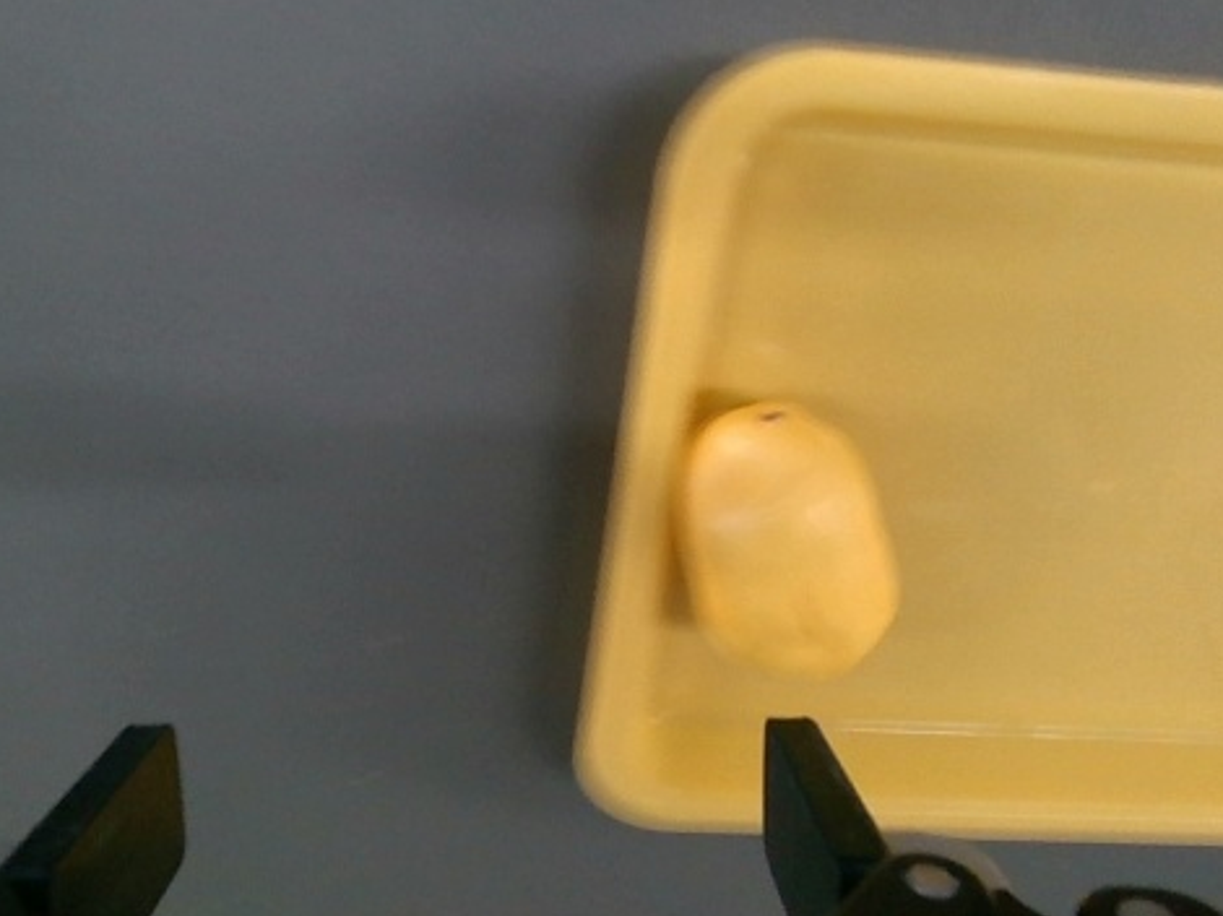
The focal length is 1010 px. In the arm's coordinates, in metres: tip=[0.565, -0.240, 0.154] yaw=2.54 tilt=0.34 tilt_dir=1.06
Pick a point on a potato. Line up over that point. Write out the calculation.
Potato: pixel (784, 537)
Going straight down, the gripper lands at: (485, 395)
Offset right in the image ≈ 0.082 m
Offset up in the image ≈ -0.024 m
Image right, in the arm's axes = (cos(yaw), sin(yaw)) = (cos(2.54), sin(2.54)) = (-0.824, 0.566)
Image up, in the arm's axes = (-sin(yaw), cos(yaw)) = (-0.566, -0.824)
Move = offset right × image right + offset up × image up = 0.082 × (-0.824, 0.566) + (-0.024) × (-0.566, -0.824) = (-0.054, 0.066) m
Goal = tip + move = (0.565, -0.240) + (-0.054, 0.066) = (0.511, -0.174) m
Distance to move = √((-0.054)² + 0.066²) = 0.085 m
Lined up to begin with (within 0.02 m)? 0.085 ≥ 0.02, so no
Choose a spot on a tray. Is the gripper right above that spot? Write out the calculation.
Tray: pixel (1052, 269)
Going straight down, the gripper lands at: (485, 395)
Offset right in the image ≈ 0.169 m
Offset up in the image ≈ 0.036 m
Image right, in the arm's axes = (cos(yaw), sin(yaw)) = (cos(2.54), sin(2.54)) = (-0.824, 0.566)
Image up, in the arm's axes = (-sin(yaw), cos(yaw)) = (-0.566, -0.824)
Move = offset right × image right + offset up × image up = 0.169 × (-0.824, 0.566) + 0.036 × (-0.566, -0.824) = (-0.160, 0.066) m
Goal = tip + move = (0.565, -0.240) + (-0.160, 0.066) = (0.405, -0.174) m
Distance to move = √((-0.160)² + 0.066²) = 0.173 m
Lined up (within 0.02 m)? 0.173 ≥ 0.02, so no
